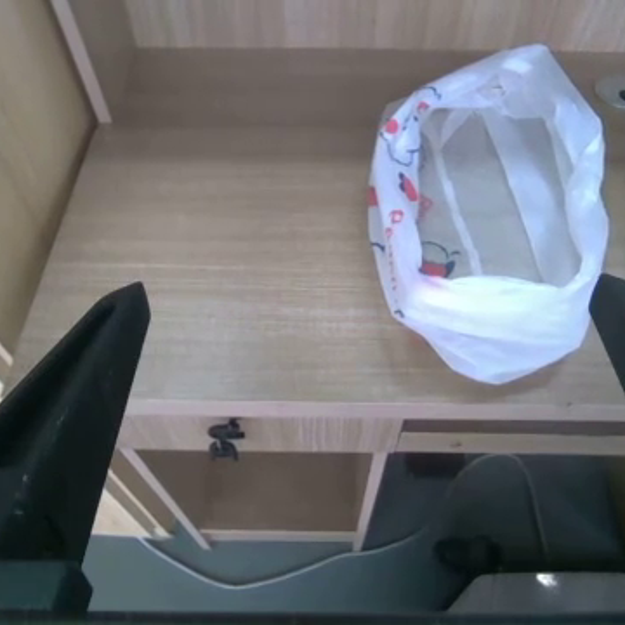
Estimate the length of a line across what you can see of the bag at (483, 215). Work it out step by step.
Actual size ≈ 19.0 cm
Edges: (368, 220), (604, 210)
Size in pixels = √((604 − 368)² + (220 − 210)²) = 236 px
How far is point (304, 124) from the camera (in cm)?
60.5
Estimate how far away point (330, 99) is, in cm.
62.8
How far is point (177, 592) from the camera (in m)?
1.00
